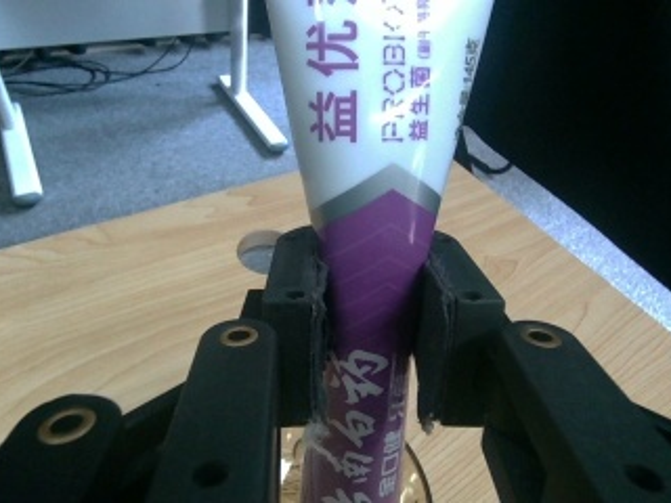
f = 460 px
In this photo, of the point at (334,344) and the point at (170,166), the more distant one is the point at (170,166).
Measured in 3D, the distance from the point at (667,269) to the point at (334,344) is 123.3cm.
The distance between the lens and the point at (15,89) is 149.8cm.
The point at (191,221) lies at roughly 37.4cm from the camera.
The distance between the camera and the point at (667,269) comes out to 106.2cm.
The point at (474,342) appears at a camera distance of 7.9cm.
